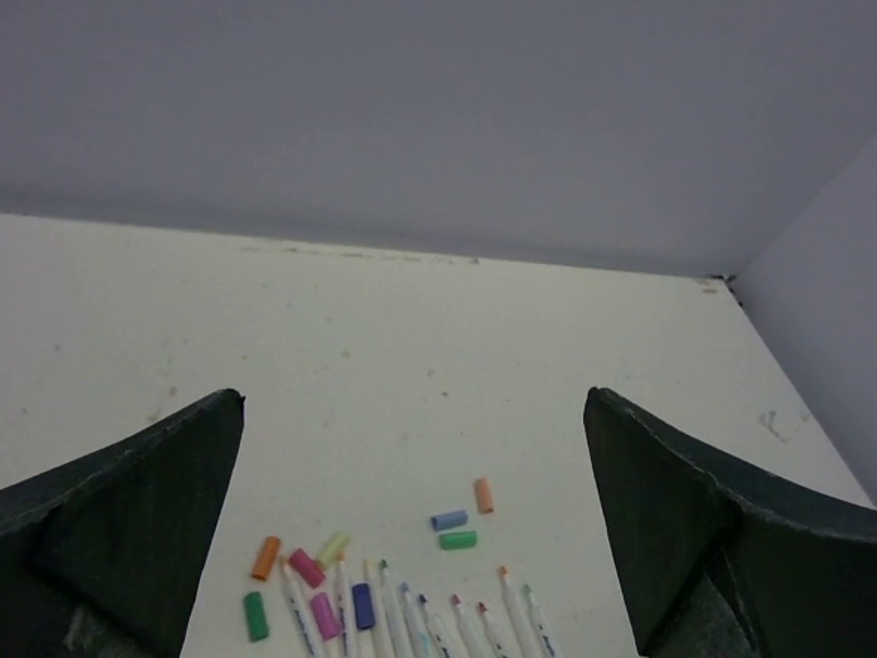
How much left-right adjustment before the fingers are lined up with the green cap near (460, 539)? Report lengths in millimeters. Estimate: 14 mm to the right.
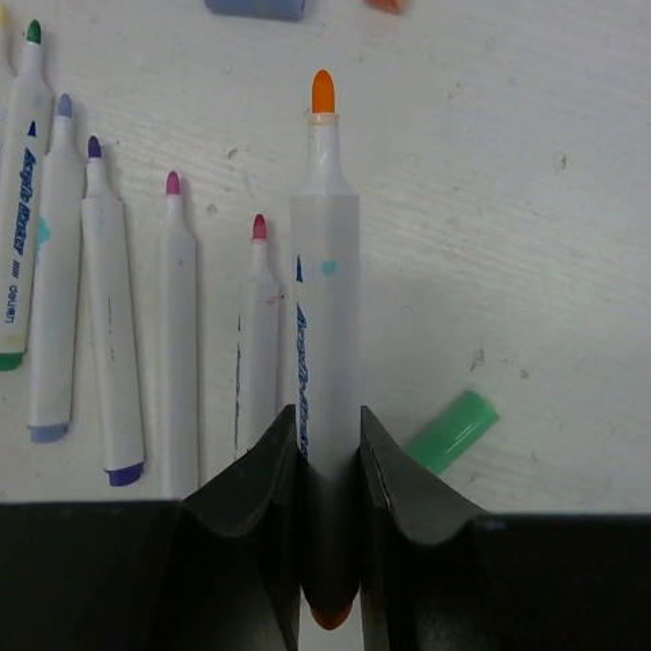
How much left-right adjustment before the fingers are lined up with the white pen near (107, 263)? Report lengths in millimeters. Estimate: 70 mm to the left.
